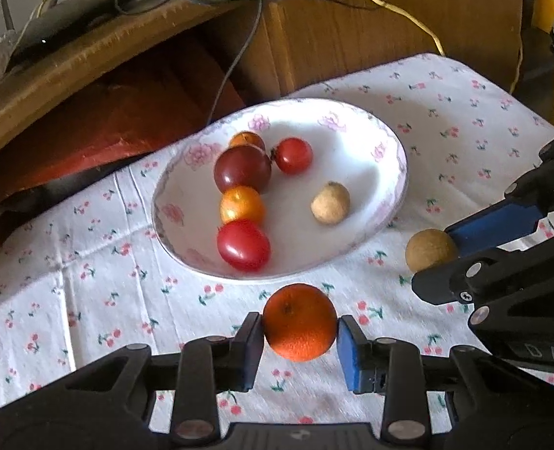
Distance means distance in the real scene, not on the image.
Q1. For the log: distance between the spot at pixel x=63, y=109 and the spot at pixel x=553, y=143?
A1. The distance is about 43.8cm.

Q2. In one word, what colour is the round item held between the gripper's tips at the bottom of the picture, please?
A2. Orange

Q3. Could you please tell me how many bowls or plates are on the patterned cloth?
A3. Just one

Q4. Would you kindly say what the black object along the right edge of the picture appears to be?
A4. Part of a robot gripper

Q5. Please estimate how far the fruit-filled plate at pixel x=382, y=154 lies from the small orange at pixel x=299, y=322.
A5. About 15.6cm, straight-line.

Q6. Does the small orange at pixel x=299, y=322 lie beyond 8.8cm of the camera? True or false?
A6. True

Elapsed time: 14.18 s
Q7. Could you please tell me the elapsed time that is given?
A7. 14.18 s

